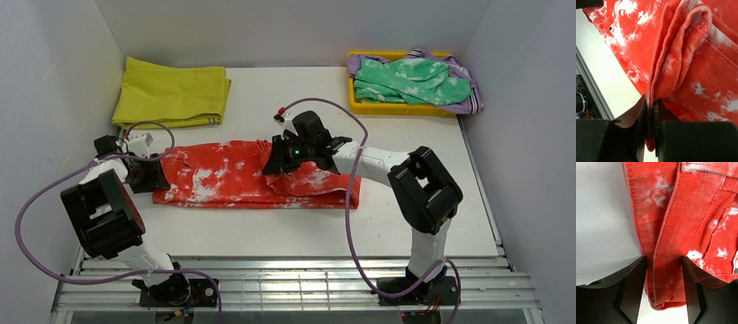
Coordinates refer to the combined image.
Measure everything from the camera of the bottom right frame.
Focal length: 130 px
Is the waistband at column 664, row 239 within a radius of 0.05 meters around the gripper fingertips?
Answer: yep
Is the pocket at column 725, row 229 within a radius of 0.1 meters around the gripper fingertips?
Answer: yep
